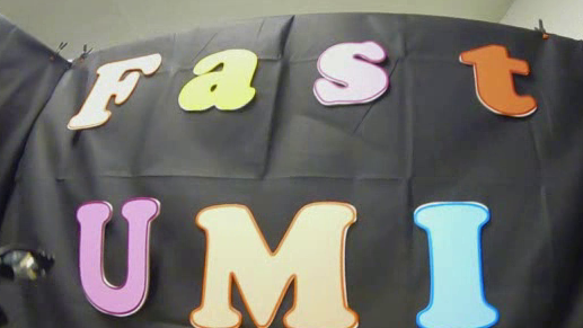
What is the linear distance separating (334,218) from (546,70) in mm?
776

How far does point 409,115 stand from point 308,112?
0.24 metres

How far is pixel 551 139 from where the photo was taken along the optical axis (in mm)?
733

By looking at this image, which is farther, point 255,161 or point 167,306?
point 255,161

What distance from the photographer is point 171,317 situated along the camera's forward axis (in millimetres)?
697

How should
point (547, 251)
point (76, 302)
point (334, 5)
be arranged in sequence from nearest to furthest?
point (547, 251) < point (76, 302) < point (334, 5)

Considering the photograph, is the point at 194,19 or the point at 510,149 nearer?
the point at 510,149

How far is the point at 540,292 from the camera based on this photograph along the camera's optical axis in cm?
58.0

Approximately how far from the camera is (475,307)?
0.60 metres

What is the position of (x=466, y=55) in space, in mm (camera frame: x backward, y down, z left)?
(-891, -370, -455)

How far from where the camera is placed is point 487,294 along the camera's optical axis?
24.03 inches

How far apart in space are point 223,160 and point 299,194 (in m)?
0.21

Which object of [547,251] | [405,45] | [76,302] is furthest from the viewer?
[405,45]

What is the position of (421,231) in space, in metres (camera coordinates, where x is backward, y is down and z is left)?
(-0.705, 0.155, -0.270)

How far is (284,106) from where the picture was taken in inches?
35.97

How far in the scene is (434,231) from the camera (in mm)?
697

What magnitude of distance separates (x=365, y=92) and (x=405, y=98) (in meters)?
0.10

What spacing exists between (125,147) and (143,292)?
0.45 meters

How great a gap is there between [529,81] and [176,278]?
41.55 inches

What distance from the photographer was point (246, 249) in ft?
2.43

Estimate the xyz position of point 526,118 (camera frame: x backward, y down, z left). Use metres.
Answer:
(-0.776, -0.164, -0.573)

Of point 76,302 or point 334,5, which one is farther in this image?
point 334,5

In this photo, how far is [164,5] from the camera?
7.249 ft
